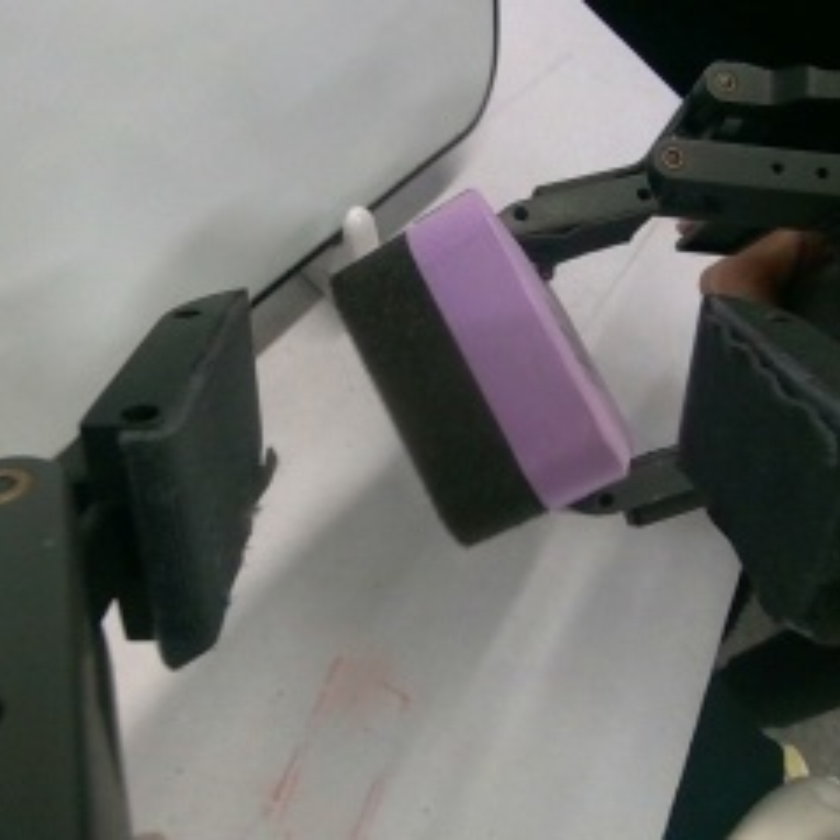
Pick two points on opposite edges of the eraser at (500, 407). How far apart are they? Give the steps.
True size ~ 4.5 cm
Edge pixels: (410, 227), (551, 508)
Apparent size = sqrt((551 - 410)**2 + (508 - 227)**2) = 314 px
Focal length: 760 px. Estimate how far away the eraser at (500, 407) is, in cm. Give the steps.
Depth = focal length * true size / apparent size = 760 * 4.5 / 314 = 10.9 cm
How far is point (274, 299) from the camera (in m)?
0.242
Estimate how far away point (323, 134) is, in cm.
20.8
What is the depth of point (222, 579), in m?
0.091
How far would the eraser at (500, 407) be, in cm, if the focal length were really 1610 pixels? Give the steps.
Depth = focal length * true size / apparent size = 1610 * 4.5 / 314 = 23.1 cm
